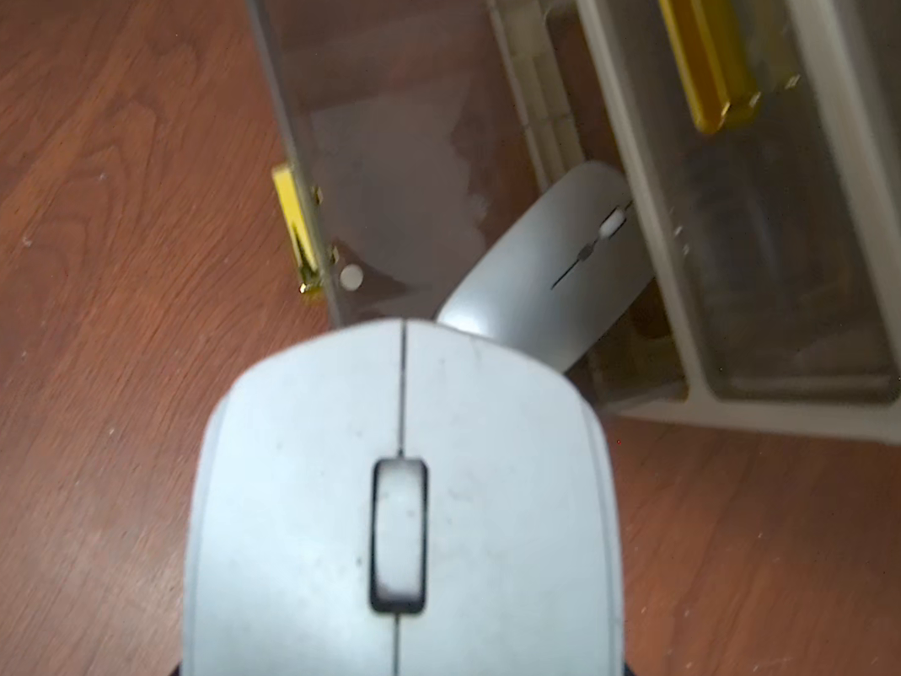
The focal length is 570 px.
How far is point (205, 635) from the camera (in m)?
0.07
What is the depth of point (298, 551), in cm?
7.0
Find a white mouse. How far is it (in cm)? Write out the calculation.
Pixel: (401, 672)
Edge pixels: (185, 597), (620, 597)
Size in the image = 620 − 185 = 435 px
Physical size ≈ 5.4 cm
Depth = focal length × physical size ÷ size in the image = 570 × 5.4 ÷ 435 = 7.1 cm
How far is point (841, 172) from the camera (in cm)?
12.0
